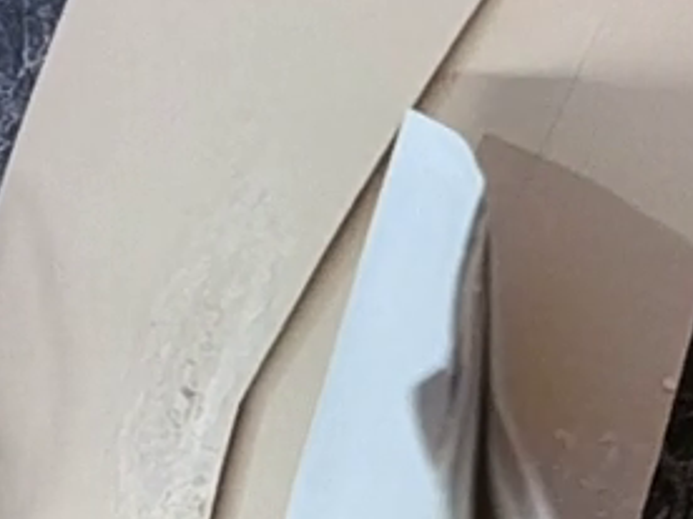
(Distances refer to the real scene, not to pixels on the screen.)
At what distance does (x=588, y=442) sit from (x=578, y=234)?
31 millimetres

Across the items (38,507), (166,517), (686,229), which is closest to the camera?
(686,229)

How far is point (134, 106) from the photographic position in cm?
16.9

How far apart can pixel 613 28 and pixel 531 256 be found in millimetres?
37

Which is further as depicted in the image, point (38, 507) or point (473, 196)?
point (38, 507)

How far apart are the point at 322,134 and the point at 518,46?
37mm

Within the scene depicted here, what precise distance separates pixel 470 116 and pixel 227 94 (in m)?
0.049

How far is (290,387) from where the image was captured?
0.148 meters

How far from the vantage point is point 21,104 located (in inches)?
7.50

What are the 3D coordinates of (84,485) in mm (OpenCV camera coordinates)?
(-57, 48, 176)

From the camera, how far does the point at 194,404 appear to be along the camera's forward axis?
159mm

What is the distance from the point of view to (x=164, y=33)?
166 millimetres

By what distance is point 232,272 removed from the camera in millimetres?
155

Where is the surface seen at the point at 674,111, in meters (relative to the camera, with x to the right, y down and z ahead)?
(0.047, -0.022, 0.117)

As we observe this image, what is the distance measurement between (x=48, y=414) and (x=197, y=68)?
3.24 inches

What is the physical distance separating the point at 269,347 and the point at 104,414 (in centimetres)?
4.6

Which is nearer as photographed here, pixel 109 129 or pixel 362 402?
pixel 362 402

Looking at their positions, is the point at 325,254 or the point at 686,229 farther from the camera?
the point at 325,254

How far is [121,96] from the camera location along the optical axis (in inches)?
6.73

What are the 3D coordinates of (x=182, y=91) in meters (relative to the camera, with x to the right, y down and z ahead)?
(-0.032, -0.032, 0.162)

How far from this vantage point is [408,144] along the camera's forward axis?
0.137 m

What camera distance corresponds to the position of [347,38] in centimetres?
14.4

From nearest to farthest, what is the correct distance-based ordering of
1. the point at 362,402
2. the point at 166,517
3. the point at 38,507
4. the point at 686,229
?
the point at 686,229
the point at 362,402
the point at 166,517
the point at 38,507
